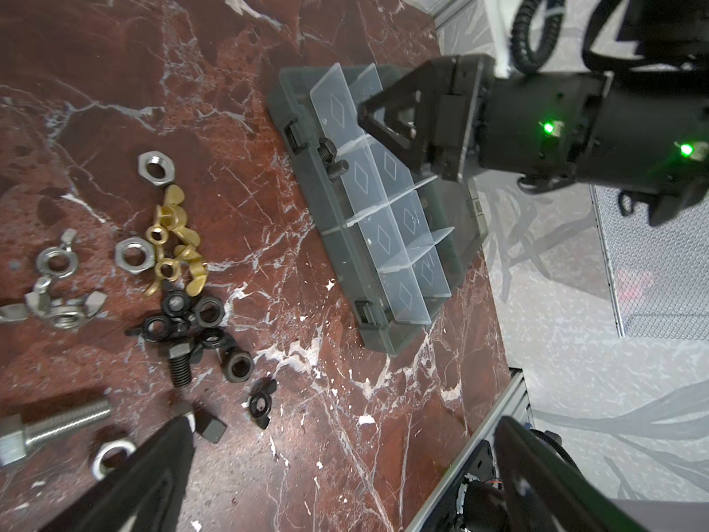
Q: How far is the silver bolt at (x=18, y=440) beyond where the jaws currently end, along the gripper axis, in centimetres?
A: 4.7 cm.
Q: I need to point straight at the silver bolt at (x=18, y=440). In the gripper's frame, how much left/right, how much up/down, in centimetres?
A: 18.0 cm to the left, 6.7 cm down.
